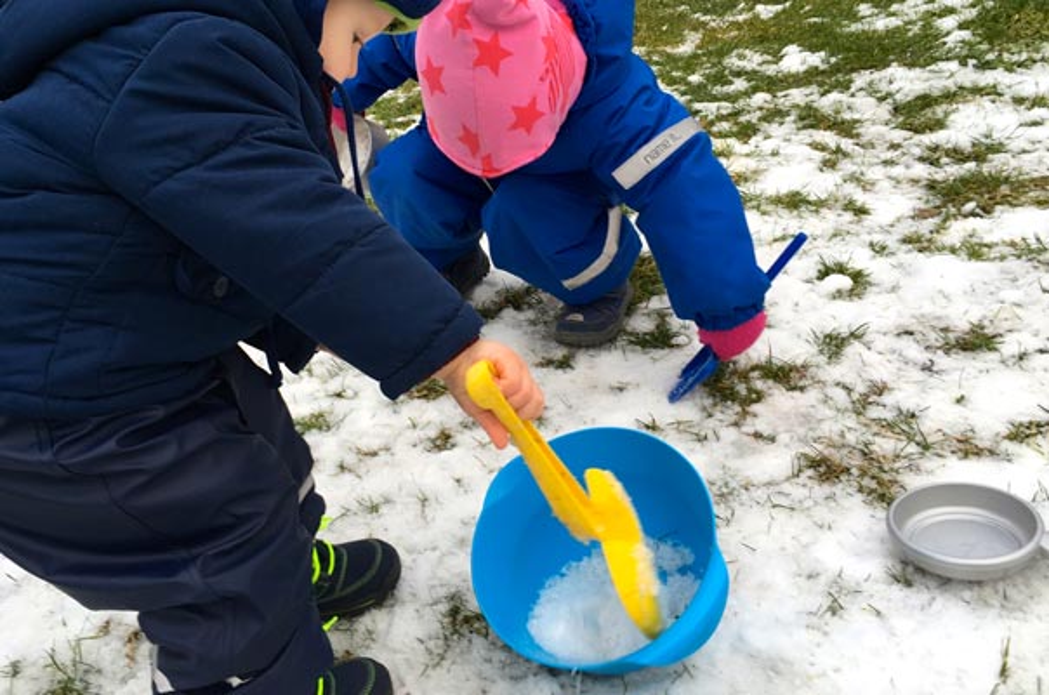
[request] Determine whether the spot at 376,440 is located at a distance greater than 200 cm from the camera.
[reply] no
[request] Checking: how far is the blue plastic shovel @ 707,355 from my camera right now?
[reply] 129.3 cm
[request] Given the spot at 386,0 and the spot at 796,324, return the one closer to the camera.
[reply] the spot at 386,0
[request] ok so the spot at 539,98 and the yellow shovel handle @ 535,456, which one is further away from the camera in this shot
[reply] the spot at 539,98
[request] How far does the camera sit from the yellow plastic shovel @ 580,506?
[reply] 97.0 cm
[request] Give me the direct distance from the blue plastic shovel @ 707,355 to the yellow plastic shovel @ 580,506.
[reply] 37.5 cm
[request] need distance the spot at 539,98 to the yellow shovel handle @ 535,456
[reply] 39.1 cm
